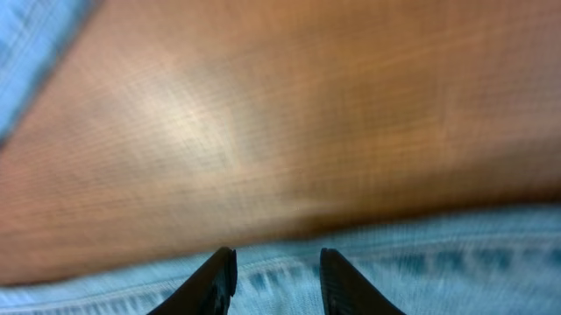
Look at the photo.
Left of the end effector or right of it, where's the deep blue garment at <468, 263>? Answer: Right
